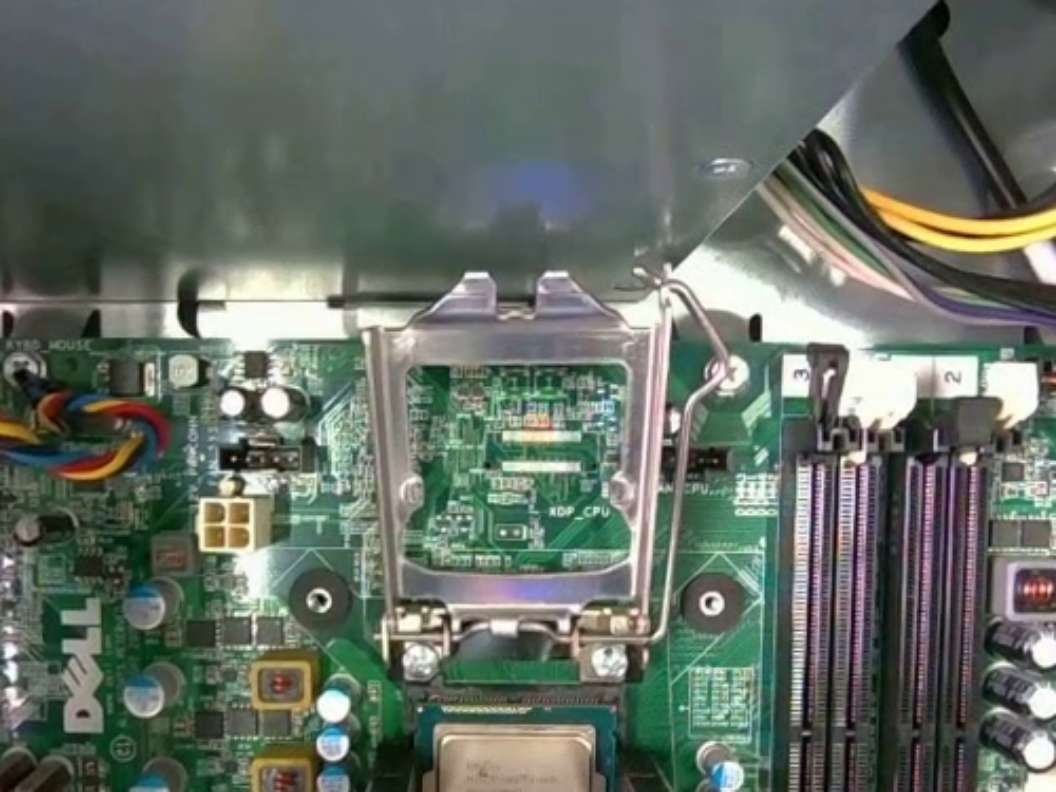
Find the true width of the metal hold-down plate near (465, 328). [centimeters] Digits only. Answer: 4.8
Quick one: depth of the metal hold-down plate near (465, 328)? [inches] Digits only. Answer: 5.2
